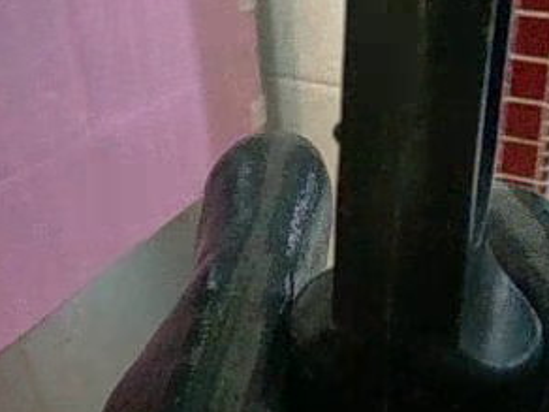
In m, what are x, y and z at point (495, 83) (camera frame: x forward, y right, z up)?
(0.056, 0.017, 0.009)

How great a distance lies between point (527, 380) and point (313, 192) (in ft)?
0.120

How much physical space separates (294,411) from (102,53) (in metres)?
0.618

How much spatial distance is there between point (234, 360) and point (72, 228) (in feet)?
2.026

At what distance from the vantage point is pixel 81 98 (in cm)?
63.7

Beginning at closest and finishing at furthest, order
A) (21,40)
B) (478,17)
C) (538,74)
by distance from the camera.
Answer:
1. (478,17)
2. (21,40)
3. (538,74)

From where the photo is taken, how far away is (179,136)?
29.89 inches

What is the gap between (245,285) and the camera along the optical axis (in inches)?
2.78

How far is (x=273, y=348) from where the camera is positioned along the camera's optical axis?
0.214 ft

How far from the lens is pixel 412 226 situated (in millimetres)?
58

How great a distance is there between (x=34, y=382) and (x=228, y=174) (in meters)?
0.615

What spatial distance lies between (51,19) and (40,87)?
0.052 meters

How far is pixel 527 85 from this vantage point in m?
0.816

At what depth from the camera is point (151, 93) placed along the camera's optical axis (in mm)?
710

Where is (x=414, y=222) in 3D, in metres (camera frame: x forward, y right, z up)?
(0.057, 0.011, -0.001)

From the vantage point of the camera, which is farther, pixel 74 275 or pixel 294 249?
pixel 74 275

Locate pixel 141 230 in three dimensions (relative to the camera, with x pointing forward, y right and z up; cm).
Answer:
(73.7, -12.4, -2.3)

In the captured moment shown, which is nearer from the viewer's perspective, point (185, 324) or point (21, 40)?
point (185, 324)

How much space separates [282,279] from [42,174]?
0.576 metres

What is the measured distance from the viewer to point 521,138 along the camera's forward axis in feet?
2.783

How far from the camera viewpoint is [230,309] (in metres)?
0.068

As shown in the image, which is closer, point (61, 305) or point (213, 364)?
point (213, 364)

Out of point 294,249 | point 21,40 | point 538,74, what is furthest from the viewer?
point 538,74
